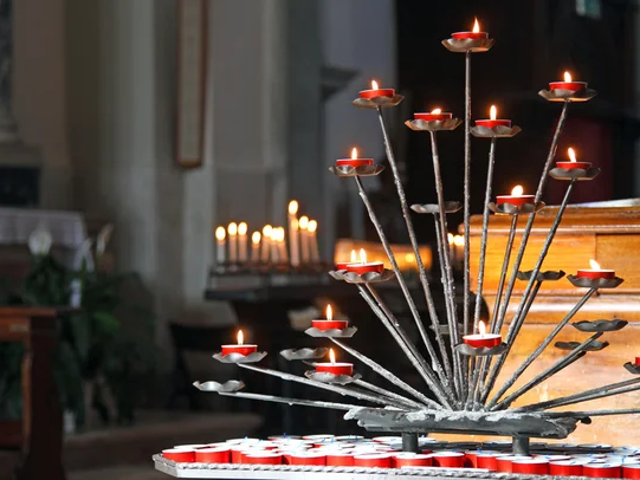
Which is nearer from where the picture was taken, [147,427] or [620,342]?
[620,342]

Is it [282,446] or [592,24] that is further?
[592,24]

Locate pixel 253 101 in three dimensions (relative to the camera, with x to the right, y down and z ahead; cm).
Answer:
(-49, -102, 1641)

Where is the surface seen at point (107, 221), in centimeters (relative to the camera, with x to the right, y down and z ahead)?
(-157, -13, 1642)

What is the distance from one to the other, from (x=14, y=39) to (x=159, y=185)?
157 cm

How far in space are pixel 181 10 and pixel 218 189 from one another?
133cm

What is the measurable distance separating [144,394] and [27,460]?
199 inches

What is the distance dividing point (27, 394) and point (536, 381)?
6367 millimetres

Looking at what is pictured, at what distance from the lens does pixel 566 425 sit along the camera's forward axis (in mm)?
3804

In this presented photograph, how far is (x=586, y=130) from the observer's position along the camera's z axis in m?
10.9

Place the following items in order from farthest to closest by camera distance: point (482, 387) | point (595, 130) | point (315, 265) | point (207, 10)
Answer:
point (207, 10)
point (315, 265)
point (595, 130)
point (482, 387)

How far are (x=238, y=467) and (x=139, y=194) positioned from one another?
12622 millimetres

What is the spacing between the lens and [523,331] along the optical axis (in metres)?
5.14

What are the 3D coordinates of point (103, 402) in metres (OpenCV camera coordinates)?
(-1.24, 0.93, 12.80)

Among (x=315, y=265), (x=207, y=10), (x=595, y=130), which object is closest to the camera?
(x=595, y=130)

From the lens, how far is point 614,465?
12.0 feet

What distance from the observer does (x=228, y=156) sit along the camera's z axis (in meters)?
16.3

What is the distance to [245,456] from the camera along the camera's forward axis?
3.89 meters

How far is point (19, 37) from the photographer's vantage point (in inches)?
657

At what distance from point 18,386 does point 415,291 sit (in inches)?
81.7

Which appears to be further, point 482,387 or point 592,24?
point 592,24

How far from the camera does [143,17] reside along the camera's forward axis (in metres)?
16.4

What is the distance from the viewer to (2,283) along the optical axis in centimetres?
1256
